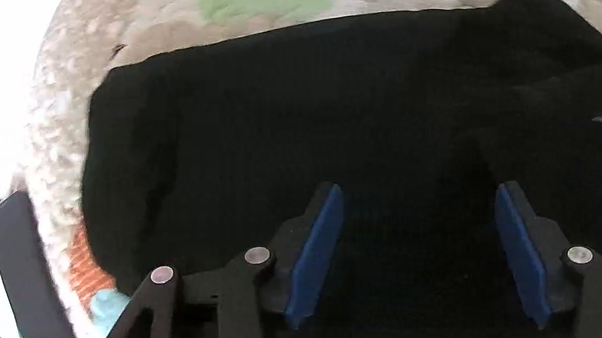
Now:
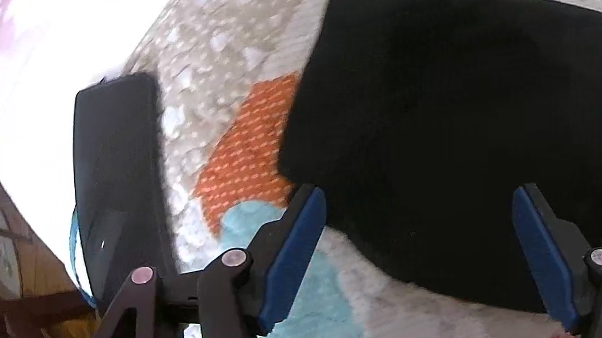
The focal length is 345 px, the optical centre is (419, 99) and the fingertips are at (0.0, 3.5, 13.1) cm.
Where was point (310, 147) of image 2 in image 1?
[107, 243]
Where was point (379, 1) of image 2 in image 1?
[127, 90]
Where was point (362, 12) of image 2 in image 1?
[117, 106]
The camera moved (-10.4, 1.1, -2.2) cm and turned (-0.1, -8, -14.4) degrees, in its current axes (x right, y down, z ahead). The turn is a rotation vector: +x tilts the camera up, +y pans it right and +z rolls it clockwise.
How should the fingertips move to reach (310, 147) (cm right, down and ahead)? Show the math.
Same point in image 1: (107, 243)
Lens distortion: too large to triangulate
Estimated depth: about 14.9 cm
Right of the camera: about -4.9 cm
Down from the camera: about 2.2 cm
Offset = (right, down, depth) - fingertips = (-4.9, 2.2, 14.9) - (0.0, 3.5, 13.1) = (-4.9, -1.3, 1.8) cm
If I closed now, would that point be between the fingertips? no
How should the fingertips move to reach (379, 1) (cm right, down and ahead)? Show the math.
Same point in image 1: (127, 90)
Lens distortion: too large to triangulate
Estimated depth: about 16.8 cm
Right of the camera = (x - centre x) * depth / focal length = (379 - 419) * 16.8 / 345 = -1.9 cm
Down from the camera = (y - centre y) * depth / focal length = (1 - 99) * 16.8 / 345 = -4.8 cm
Offset = (right, down, depth) - fingertips = (-1.9, -4.8, 16.8) - (0.0, 3.5, 13.1) = (-1.9, -8.3, 3.7) cm
If I closed now, would that point be between the fingertips? no
